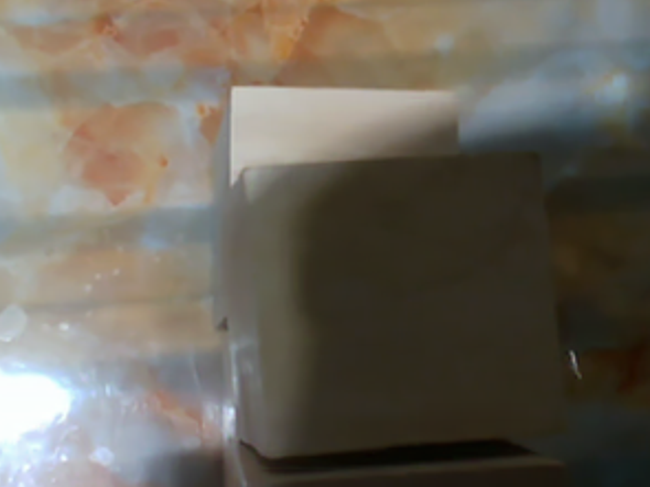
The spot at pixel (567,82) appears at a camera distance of 34.0 cm.
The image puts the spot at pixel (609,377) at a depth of 32.9 cm.
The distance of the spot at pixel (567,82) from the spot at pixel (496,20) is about 3.1 cm.
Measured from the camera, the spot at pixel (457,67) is 33.4 cm away.
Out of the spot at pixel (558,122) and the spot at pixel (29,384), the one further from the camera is the spot at pixel (558,122).
